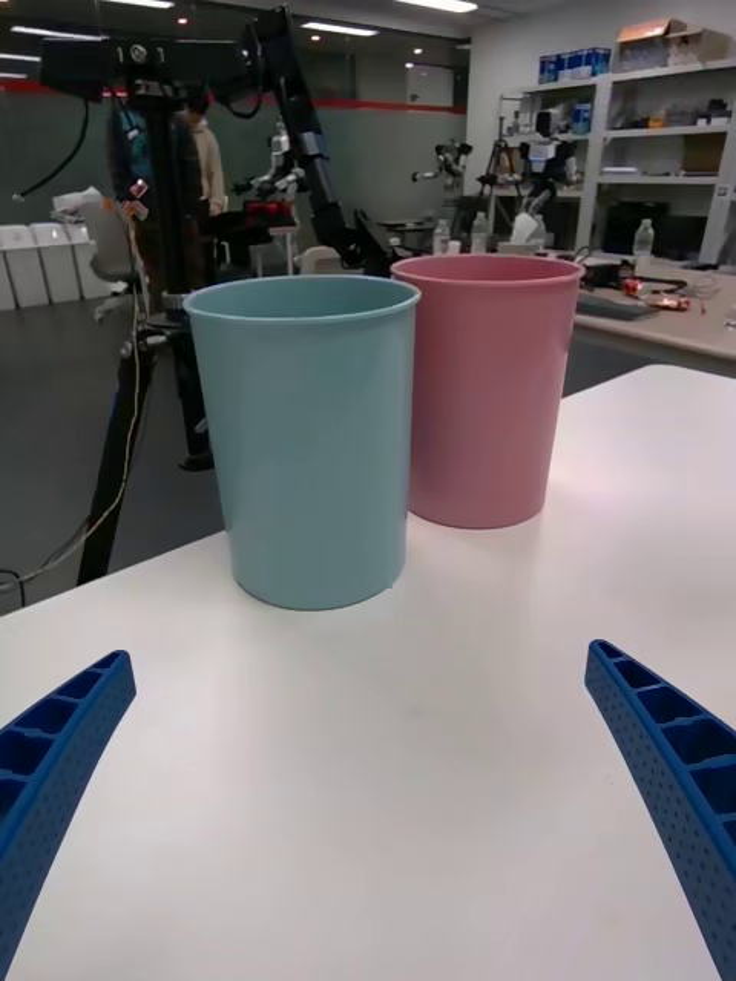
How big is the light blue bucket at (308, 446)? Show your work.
Real span ≈ 26.8 cm
Opposite edges: (302, 275), (302, 609)
Span in the image = 609 - 275 = 334 px
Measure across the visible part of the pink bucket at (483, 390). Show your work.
Real span ≈ 26.9 cm
Opposite edges: (486, 253), (486, 529)
Span in the image = 529 - 253 = 276 px
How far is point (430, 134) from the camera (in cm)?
732.1
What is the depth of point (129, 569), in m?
0.516
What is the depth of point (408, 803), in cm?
32.2
